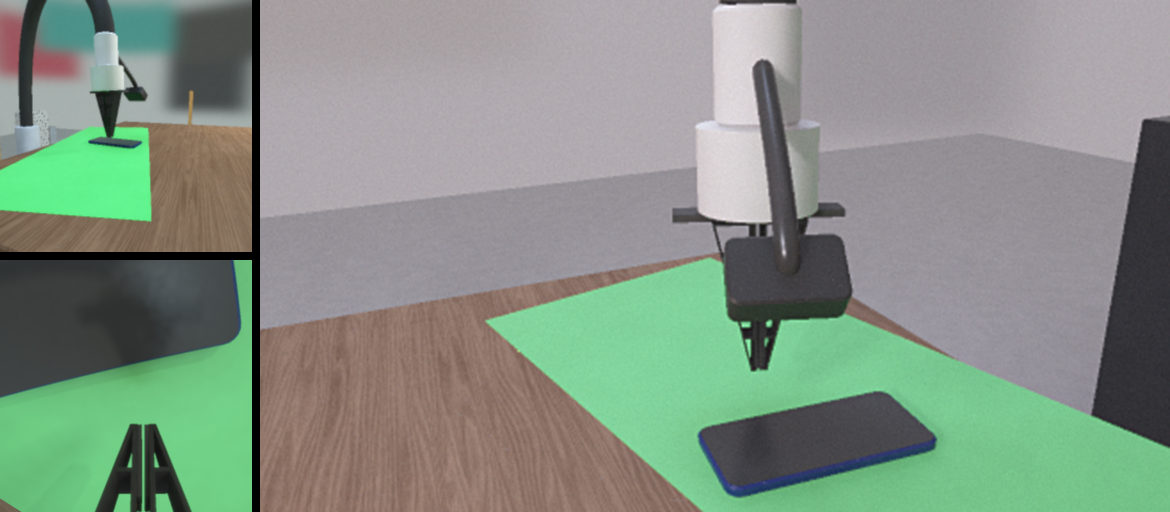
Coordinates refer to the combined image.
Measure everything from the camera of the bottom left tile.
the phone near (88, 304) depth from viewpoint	5.1 inches
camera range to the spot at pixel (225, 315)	5.1 inches
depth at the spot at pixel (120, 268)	4.7 inches
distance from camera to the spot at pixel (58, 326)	5.4 inches
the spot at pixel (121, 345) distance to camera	5.6 inches
